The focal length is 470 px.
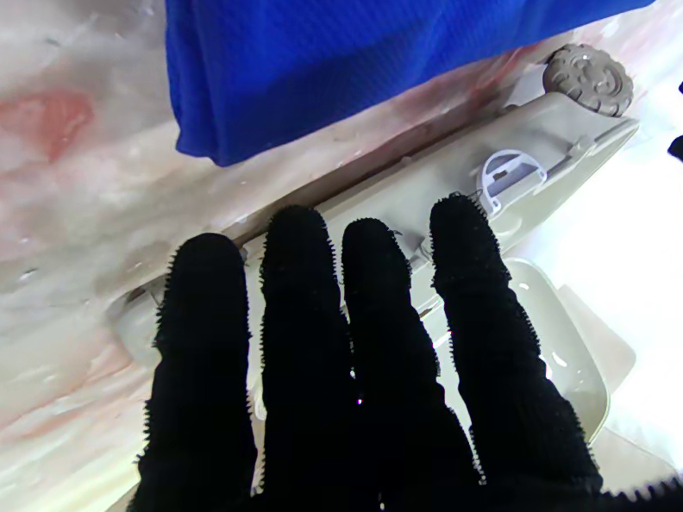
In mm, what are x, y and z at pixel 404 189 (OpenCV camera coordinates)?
(33, -34, 238)

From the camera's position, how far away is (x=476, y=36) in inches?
5.73

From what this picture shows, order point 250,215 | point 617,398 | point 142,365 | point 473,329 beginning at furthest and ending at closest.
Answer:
point 617,398 → point 142,365 → point 250,215 → point 473,329

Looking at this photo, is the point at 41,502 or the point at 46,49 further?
the point at 41,502

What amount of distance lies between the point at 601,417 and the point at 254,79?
0.487m

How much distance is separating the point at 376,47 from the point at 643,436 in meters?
0.493

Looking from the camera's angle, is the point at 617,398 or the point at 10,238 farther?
the point at 617,398

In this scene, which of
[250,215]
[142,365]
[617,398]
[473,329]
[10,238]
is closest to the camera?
[473,329]

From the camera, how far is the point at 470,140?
24.7cm

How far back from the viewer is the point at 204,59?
84mm

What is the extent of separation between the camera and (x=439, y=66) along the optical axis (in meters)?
0.149

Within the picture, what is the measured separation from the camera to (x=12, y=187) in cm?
13.7

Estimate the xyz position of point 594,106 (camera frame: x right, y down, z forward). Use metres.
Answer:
(0.153, -0.091, 0.265)

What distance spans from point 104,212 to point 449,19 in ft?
0.413

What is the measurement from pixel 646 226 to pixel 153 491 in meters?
0.626

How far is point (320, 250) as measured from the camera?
0.110 metres

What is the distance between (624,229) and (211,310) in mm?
584

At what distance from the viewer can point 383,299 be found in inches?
4.06

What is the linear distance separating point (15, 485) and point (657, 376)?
0.574 metres

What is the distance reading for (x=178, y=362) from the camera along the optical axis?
10.6cm

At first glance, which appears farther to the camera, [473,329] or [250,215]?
[250,215]

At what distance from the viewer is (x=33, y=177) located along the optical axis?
0.452 ft

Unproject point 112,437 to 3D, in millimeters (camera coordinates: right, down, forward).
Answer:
(-182, 146, 412)
